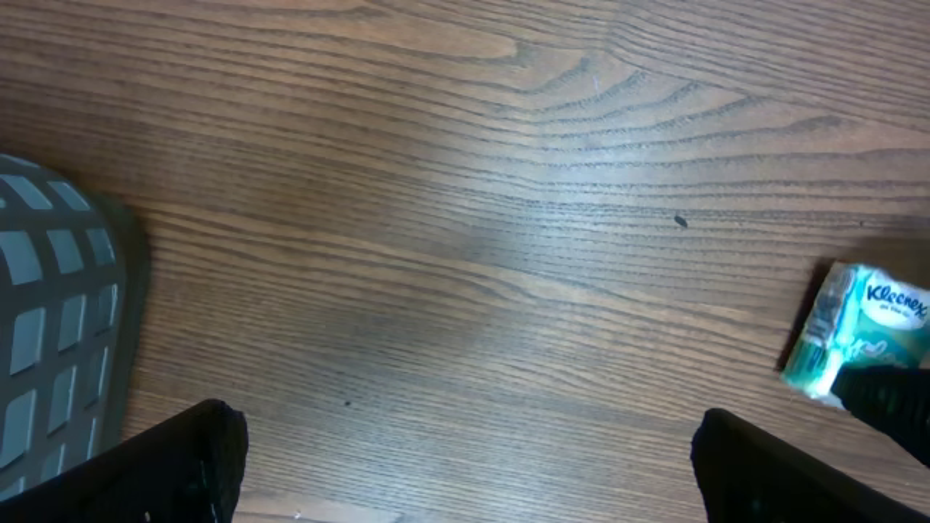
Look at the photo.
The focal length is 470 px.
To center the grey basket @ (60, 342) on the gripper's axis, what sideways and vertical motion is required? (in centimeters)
16.0 left and 3.7 down

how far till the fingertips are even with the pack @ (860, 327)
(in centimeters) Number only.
14.0

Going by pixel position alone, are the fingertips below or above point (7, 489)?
above

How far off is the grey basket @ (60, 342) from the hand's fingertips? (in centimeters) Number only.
18.3

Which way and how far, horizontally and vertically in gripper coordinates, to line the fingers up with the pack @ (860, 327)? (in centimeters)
21.3 right and 6.9 down

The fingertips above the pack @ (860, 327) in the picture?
no

